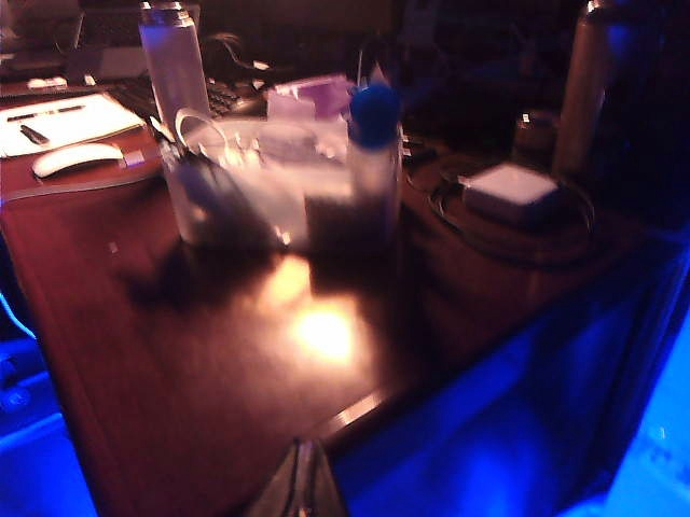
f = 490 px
Give the depth of the spot at (142,110) relative to the camera. Reply in plain English.
From the lens, the spot at (142,110) is about 0.896 metres away.

What's the depth of the spot at (209,421) in this frame? Reply in plain English.
The spot at (209,421) lies at roughly 0.298 metres from the camera.

Between the spot at (147,333) and the spot at (560,24), which is at greater depth? Reply in plain English.
Out of the spot at (147,333) and the spot at (560,24), the one further from the camera is the spot at (560,24).

does the spot at (371,301) sit further than 0.89 metres away from the lens
Write 1 for yes and 0 for no.
0

How far does the camera sit from the spot at (70,393)? Reply in plain English.
From the lens, the spot at (70,393) is about 0.322 metres away.

Say whether the spot at (203,397) is located less than 0.2 metres from the camera that shot this. Write 1 for yes and 0 for no.
0

What is the direct line distance between the spot at (371,301) and the spot at (560,24)? Reply in plain English.
The actual distance between the spot at (371,301) and the spot at (560,24) is close to 0.825 metres.

